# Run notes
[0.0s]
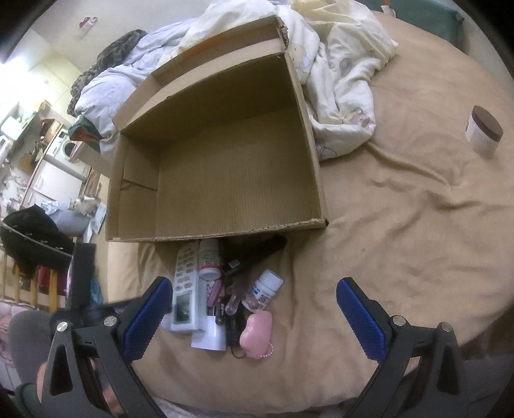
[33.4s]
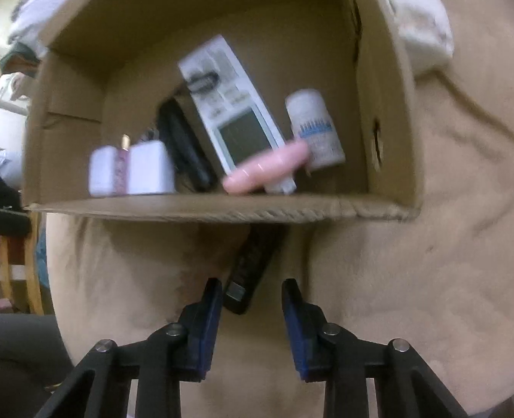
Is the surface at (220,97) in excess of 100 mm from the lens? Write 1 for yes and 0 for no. 1
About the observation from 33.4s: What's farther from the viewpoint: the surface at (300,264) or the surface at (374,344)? the surface at (300,264)
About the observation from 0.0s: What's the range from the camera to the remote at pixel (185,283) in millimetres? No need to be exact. 228 mm
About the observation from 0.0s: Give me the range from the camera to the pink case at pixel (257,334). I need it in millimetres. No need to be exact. 183 mm
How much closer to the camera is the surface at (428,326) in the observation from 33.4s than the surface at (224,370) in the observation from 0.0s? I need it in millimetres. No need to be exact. 87 mm
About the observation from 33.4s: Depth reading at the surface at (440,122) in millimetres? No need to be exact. 126 mm
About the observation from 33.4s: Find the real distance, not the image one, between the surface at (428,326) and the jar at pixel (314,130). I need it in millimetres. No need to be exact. 144 mm
